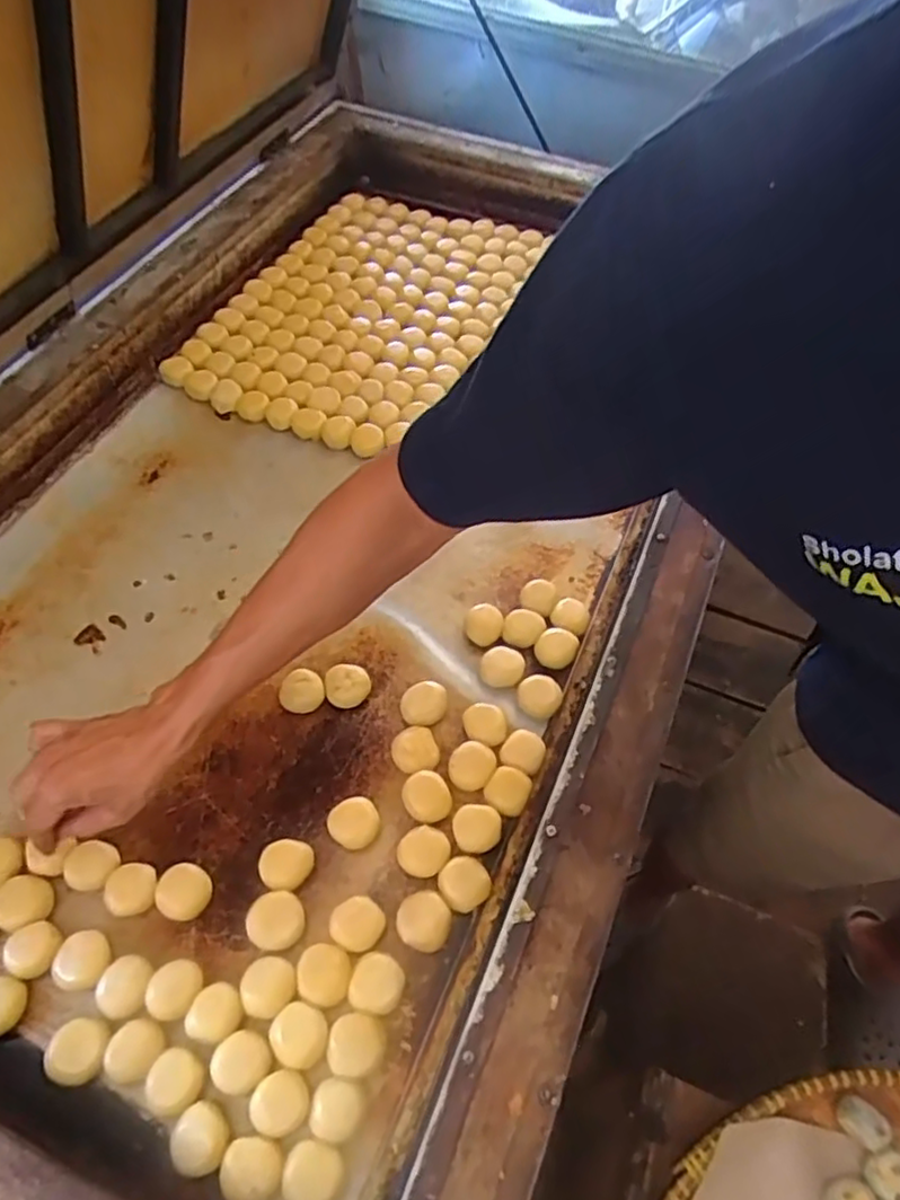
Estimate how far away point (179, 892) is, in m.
0.537
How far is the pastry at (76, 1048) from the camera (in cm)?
48.5
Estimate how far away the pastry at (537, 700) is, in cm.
63.8
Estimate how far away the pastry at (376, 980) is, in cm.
51.1
